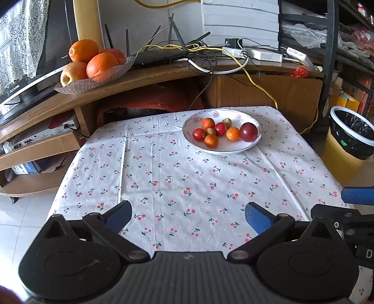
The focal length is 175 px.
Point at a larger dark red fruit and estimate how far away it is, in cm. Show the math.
Location: (248, 132)
Endpoints: (249, 122), (249, 142)
Span in pixels = 142 - 122 = 20 px
Physical span ≈ 4.2 cm
Distance from the camera = focal length · physical span / span in pixels = 175 · 4.2 / 20 = 36.8 cm
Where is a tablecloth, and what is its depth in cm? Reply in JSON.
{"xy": [187, 178], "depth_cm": 32.5}
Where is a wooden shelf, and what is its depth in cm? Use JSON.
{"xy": [164, 75], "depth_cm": 39.5}
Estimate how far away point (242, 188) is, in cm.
29.6
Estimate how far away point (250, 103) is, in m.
0.499
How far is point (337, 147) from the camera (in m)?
0.468
